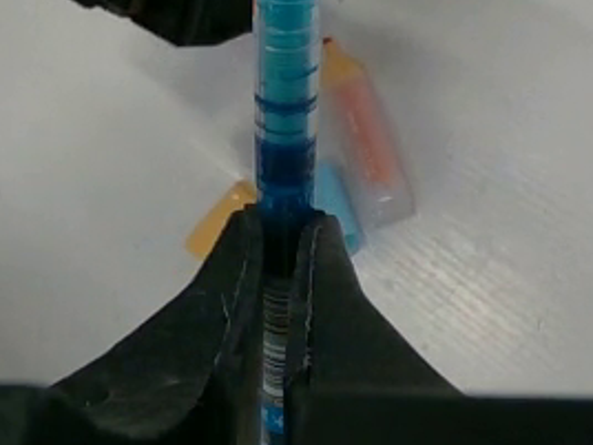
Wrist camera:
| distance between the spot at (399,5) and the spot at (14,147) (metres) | 0.233 |
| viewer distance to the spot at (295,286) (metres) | 0.108 |
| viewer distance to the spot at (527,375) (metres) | 0.383 |
